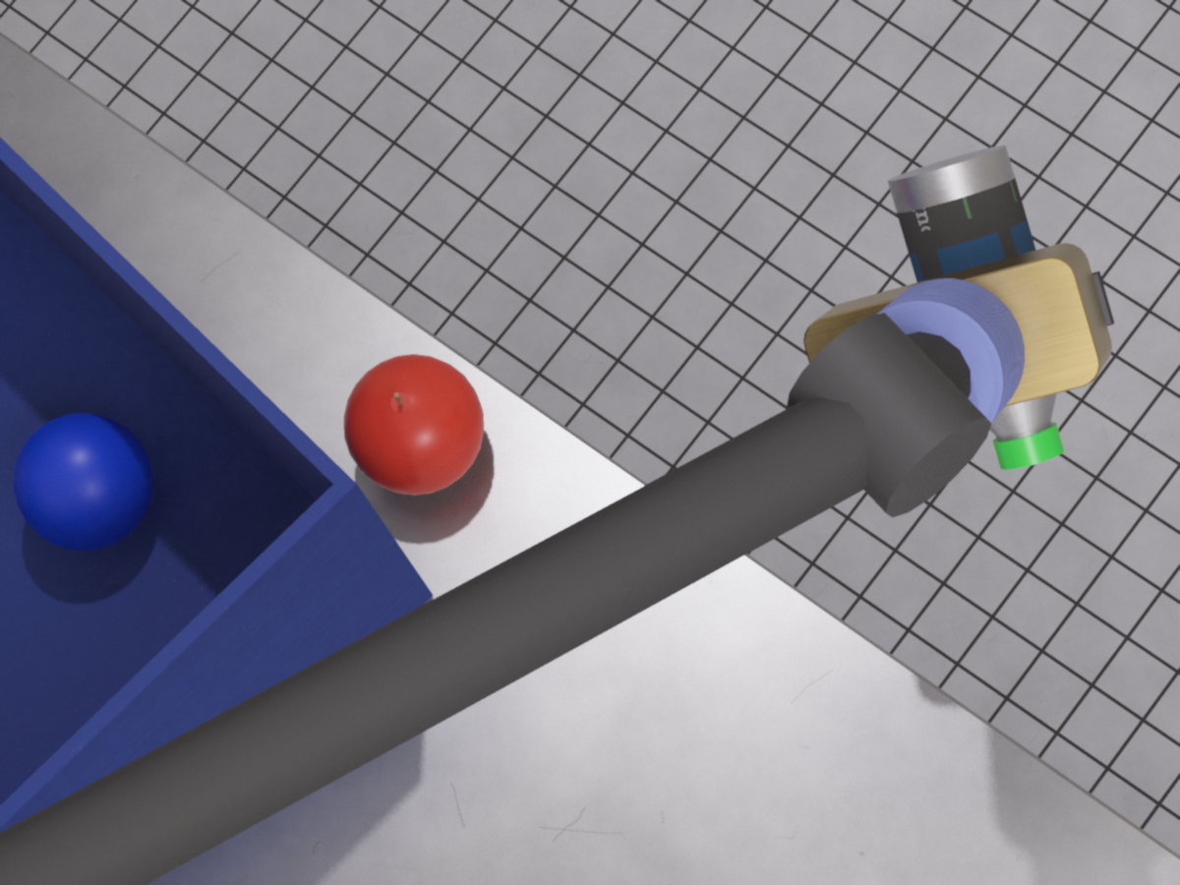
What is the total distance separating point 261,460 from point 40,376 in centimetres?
12.7

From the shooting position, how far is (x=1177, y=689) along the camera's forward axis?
2131mm

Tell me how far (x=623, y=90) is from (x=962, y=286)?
3.893 ft

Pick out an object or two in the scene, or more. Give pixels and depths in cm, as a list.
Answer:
- ball [83,481]: 138.1 cm

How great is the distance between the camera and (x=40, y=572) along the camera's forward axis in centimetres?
143.7

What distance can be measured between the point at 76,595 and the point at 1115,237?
3.544 ft

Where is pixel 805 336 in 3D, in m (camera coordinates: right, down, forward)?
(0.092, -0.045, 1.239)

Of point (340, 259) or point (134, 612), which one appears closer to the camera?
point (134, 612)

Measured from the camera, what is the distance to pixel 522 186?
234.1cm

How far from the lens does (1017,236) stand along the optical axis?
1.300 meters

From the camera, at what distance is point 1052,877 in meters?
1.320

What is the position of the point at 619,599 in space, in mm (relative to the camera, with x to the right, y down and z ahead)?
(11, 56, 1048)

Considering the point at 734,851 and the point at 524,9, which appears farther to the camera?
the point at 524,9

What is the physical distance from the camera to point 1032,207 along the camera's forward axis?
227.2 centimetres

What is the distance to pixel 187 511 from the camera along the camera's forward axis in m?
1.437

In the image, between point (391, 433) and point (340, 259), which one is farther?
point (340, 259)

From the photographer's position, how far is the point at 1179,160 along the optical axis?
226.8cm

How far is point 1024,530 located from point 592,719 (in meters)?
0.876
